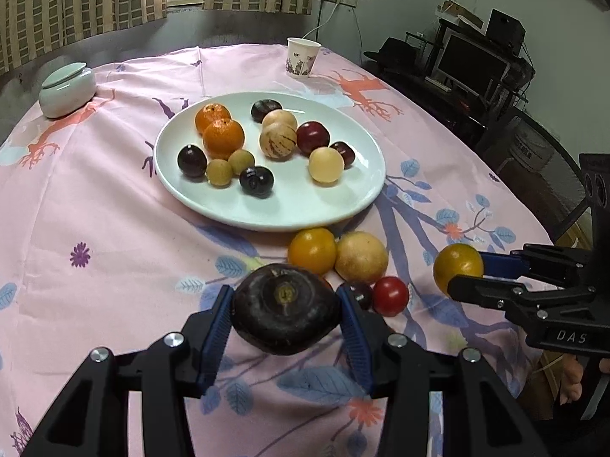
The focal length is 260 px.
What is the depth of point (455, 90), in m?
1.014
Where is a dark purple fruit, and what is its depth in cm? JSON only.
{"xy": [285, 309], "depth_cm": 10.4}
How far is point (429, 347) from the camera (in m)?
0.171
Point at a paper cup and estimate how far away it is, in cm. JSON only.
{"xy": [303, 57], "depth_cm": 45.6}
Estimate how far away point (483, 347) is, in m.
0.159
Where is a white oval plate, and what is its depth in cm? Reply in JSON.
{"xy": [327, 205], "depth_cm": 25.5}
